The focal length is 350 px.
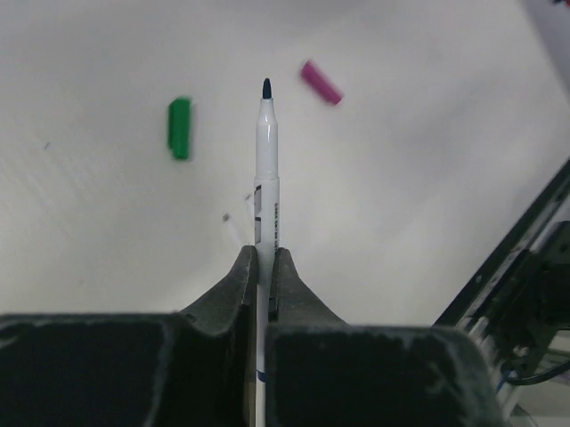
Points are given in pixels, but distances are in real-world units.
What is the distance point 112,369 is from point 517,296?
41.5 centimetres

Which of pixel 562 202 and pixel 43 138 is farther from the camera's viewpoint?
pixel 562 202

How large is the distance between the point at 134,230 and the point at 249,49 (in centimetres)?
16.4

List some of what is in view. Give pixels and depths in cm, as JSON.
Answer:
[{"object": "green cap", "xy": [181, 127], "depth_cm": 23.1}, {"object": "purple cap", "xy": [321, 81], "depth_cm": 28.5}, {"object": "pen", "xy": [268, 168], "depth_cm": 13.0}]

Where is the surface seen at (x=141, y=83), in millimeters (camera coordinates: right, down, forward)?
(-95, -89, 231)

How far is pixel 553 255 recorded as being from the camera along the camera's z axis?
1.277 feet

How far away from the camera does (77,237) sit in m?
0.202

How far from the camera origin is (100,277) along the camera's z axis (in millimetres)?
204

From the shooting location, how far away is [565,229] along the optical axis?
1.345 ft

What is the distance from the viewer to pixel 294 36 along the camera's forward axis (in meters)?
0.292

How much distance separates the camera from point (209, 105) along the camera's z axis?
0.819 feet

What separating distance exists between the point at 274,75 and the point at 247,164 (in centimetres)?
8.0

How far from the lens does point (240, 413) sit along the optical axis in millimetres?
72

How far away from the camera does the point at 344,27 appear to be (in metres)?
0.317

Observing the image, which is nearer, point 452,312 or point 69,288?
point 69,288

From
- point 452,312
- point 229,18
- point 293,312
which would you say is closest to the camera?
point 293,312

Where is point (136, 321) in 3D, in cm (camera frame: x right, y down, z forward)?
(-1.5, 1.1, 3.5)

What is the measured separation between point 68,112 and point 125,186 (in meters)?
0.055
